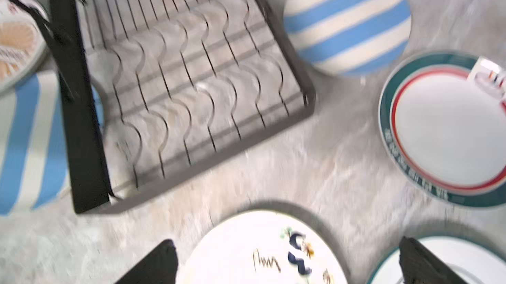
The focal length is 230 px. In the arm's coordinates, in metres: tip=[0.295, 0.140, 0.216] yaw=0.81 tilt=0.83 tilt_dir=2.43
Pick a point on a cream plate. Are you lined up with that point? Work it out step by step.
Cream plate: at (261, 274)
Going straight down, the gripper lands at: (293, 226)
Error right in the image ≈ -0.039 m
Error up in the image ≈ -0.051 m
Image right, in the arm's axes = (cos(yaw), sin(yaw)) = (cos(0.81), sin(0.81)) = (0.689, 0.724)
Image up, in the arm's axes = (-sin(yaw), cos(yaw)) = (-0.724, 0.689)
Move = error right · image right + error up · image up = -0.039 · (0.689, 0.724) + (-0.051) · (-0.724, 0.689) = (0.010, -0.063) m
Goal = tip + move = (0.295, 0.140) + (0.010, -0.063) = (0.305, 0.077) m
Distance to move = √(0.010² + (-0.063)²) = 0.064 m
Lined up (within 0.02 m)? 0.064 ≥ 0.02, so no
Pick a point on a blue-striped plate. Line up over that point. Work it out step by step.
Blue-striped plate: at (347, 10)
Going straight down, the gripper lands at: (293, 226)
Error right in the image ≈ 0.094 m
Error up in the image ≈ 0.305 m
Image right, in the arm's axes = (cos(yaw), sin(yaw)) = (cos(0.81), sin(0.81)) = (0.689, 0.724)
Image up, in the arm's axes = (-sin(yaw), cos(yaw)) = (-0.724, 0.689)
Move = error right · image right + error up · image up = 0.094 · (0.689, 0.724) + 0.305 · (-0.724, 0.689) = (-0.156, 0.278) m
Goal = tip + move = (0.295, 0.140) + (-0.156, 0.278) = (0.139, 0.418) m
Distance to move = √((-0.156)² + 0.278²) = 0.319 m
Already lined up (within 0.02 m)? 0.319 ≥ 0.02, so no
